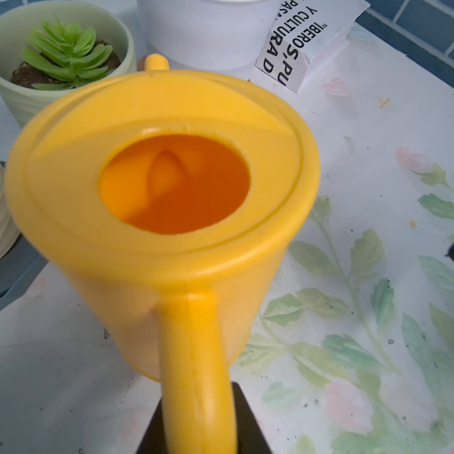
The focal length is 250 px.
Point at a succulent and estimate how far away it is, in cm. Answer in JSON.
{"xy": [65, 43], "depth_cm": 17.7}
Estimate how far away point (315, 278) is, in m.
0.231
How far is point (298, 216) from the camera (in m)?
0.062
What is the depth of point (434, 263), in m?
0.249
